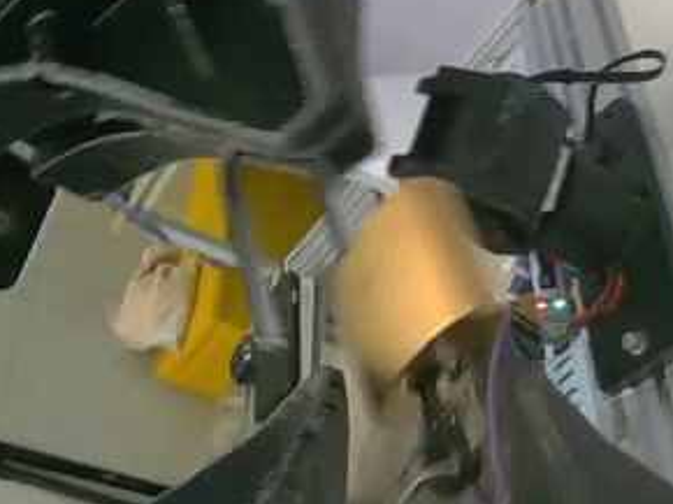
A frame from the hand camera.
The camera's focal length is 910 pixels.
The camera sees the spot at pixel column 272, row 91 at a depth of 0.18 meters.
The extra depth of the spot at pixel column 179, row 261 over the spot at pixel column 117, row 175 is 2.58 meters.
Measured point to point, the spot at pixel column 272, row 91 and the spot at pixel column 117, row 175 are 0.09 meters apart.
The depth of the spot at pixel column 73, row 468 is 2.60 meters.
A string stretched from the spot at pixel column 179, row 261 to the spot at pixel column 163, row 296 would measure 0.12 meters.
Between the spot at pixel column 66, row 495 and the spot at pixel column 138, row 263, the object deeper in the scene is the spot at pixel column 138, row 263.
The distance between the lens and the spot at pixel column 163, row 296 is 2.78 meters.
